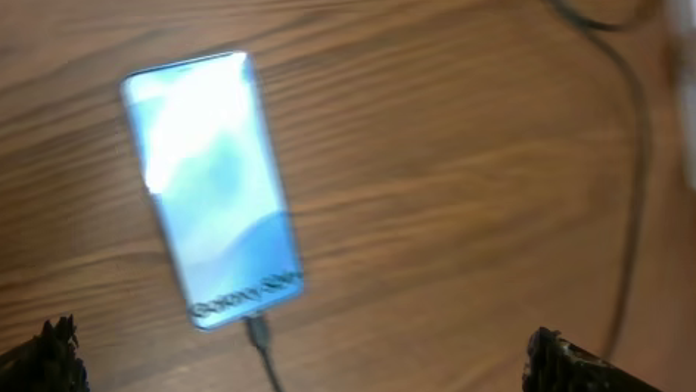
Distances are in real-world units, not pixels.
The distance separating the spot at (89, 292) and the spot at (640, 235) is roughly 46.9 cm.
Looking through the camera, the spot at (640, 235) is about 47.1 cm away.
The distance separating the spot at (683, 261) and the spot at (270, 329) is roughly 42.7 cm.
